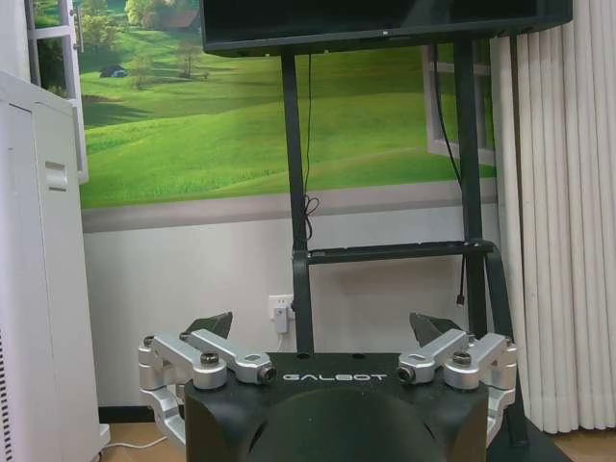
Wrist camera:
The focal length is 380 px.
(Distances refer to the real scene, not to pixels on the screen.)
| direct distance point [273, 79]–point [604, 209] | 41.7in |
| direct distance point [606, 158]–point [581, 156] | 2.6in |
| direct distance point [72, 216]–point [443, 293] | 44.8in |
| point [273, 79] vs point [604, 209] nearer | point [604, 209] |
